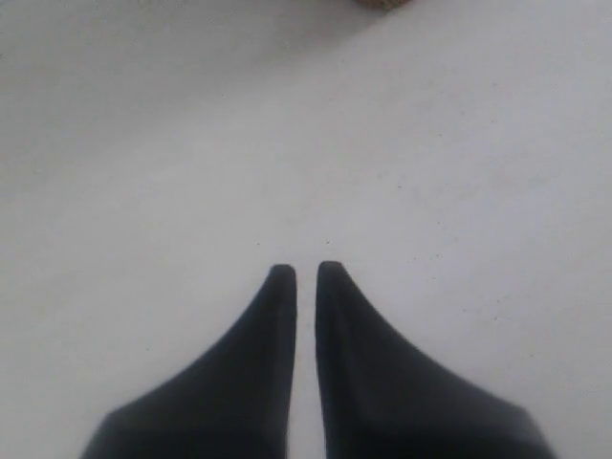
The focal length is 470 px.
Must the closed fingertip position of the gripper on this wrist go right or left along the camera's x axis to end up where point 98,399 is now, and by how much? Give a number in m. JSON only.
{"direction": "left", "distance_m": 0.154}

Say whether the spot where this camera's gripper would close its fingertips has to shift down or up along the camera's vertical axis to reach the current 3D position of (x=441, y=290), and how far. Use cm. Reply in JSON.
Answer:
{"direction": "down", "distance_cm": 2.8}

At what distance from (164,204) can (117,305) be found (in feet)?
0.29

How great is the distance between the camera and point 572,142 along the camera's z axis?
36.1 cm

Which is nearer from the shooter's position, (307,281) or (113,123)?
(307,281)

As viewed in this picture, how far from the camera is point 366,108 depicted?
1.314ft

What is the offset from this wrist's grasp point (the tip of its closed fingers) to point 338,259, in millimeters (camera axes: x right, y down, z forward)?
(24, 8, 241)

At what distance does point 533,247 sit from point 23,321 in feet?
1.30

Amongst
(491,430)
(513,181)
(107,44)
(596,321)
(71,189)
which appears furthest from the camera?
(107,44)

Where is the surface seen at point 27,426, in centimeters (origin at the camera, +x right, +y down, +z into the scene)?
(-20.5, 16.2, 35.1)

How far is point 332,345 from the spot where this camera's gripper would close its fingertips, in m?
0.04

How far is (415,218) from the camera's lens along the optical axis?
14.29 inches

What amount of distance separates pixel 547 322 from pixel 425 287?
0.272 ft

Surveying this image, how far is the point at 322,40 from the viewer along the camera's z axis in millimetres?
430

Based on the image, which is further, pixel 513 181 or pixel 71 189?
pixel 71 189

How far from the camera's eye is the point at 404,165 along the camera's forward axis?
379 mm

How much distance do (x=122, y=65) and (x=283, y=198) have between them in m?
0.21

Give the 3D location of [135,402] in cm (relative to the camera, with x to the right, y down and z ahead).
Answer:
(-12.3, 14.1, 34.6)

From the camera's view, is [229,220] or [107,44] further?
[107,44]

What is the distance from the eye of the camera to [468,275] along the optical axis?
0.34 m

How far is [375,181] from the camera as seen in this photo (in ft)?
1.24

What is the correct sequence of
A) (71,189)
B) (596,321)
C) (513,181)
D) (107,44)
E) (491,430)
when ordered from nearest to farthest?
1. (491,430)
2. (596,321)
3. (513,181)
4. (71,189)
5. (107,44)

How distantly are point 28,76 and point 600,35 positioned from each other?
0.52m

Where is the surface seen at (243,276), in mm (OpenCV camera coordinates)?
(-48, 54, 368)

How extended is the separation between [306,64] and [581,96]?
0.22 m

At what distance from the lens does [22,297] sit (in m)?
0.39

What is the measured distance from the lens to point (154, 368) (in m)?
0.35
